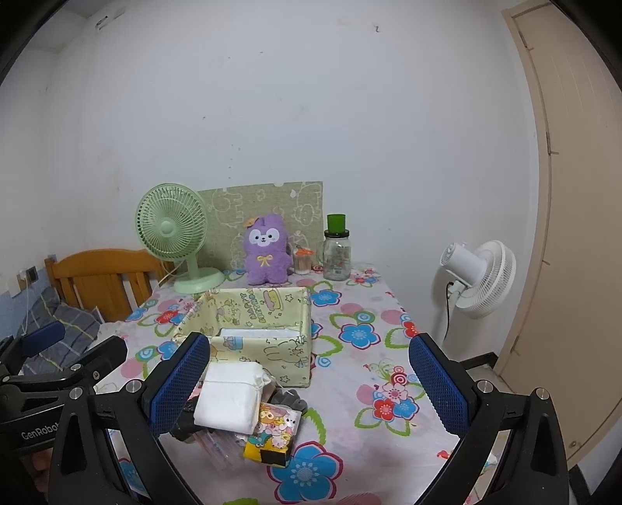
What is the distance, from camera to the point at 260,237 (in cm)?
69.8

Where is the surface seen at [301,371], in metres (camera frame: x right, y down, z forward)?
(-0.011, 0.147, 0.312)

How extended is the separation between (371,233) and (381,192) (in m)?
0.147

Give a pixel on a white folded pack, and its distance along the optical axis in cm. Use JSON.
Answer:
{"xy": [231, 392], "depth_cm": 22.9}

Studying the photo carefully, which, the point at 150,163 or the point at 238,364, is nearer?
the point at 238,364

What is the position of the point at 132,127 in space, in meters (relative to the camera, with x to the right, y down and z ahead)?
(-0.671, -0.527, 0.605)

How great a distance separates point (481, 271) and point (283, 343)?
0.697 metres

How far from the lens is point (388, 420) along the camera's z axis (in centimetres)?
25.6

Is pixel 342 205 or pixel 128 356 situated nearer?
pixel 128 356

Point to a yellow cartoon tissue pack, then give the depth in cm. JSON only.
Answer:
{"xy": [274, 432], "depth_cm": 21.5}

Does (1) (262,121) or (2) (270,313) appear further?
(1) (262,121)

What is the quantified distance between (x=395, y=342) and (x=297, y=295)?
0.668 feet

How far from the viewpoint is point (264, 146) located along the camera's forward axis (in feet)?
2.254

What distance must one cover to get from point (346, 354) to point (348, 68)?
2.770ft

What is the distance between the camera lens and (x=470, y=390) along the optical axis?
0.061 meters

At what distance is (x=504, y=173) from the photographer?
0.721 metres

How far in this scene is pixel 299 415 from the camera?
0.762 ft

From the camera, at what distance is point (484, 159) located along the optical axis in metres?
0.704

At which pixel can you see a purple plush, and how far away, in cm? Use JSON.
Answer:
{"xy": [268, 250], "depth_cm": 68.2}

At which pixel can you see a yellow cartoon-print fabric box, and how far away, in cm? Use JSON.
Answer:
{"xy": [268, 342], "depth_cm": 29.2}

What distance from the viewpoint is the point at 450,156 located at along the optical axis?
2.320ft
